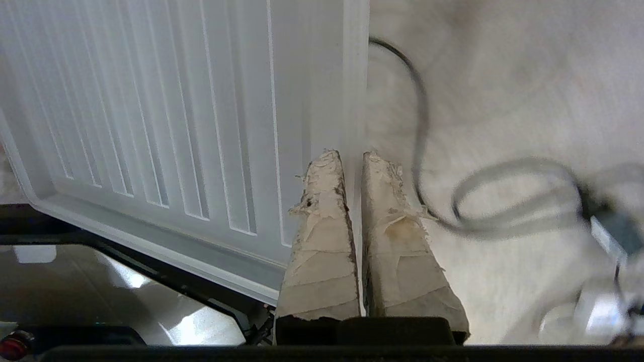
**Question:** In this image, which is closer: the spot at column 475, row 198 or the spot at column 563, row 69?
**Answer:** The spot at column 563, row 69.

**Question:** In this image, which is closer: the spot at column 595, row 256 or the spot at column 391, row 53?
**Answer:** The spot at column 391, row 53.

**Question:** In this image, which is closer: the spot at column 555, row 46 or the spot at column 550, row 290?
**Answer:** The spot at column 555, row 46.

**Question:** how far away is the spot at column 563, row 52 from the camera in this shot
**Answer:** 42.8cm.

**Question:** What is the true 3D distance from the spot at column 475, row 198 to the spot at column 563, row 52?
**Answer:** 23.4cm.

